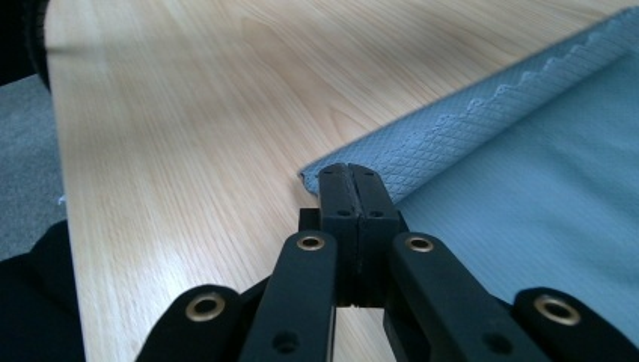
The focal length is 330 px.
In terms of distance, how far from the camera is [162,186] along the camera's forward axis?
15.8cm

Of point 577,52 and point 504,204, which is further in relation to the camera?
point 577,52

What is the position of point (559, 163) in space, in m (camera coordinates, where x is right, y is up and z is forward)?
(0.118, 0.009, 0.158)

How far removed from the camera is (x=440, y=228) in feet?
0.433

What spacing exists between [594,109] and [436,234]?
13.3 centimetres

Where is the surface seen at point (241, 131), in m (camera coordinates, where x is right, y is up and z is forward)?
(-0.042, 0.027, 0.179)

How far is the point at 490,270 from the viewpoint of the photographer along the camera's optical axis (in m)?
0.126

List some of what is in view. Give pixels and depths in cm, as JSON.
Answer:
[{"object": "cloth", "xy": [528, 196], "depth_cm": 14.8}]

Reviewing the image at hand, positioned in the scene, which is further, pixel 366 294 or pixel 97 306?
pixel 97 306

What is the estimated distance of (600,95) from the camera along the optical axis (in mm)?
186

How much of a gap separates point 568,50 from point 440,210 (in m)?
0.121

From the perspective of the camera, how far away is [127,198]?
15.5 centimetres

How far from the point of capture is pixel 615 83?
0.191 m

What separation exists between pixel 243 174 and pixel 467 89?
11.8 centimetres

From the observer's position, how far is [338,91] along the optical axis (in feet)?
0.643

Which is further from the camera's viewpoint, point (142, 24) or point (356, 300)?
point (142, 24)

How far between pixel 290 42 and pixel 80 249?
177 millimetres

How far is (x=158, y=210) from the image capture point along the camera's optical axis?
0.150m
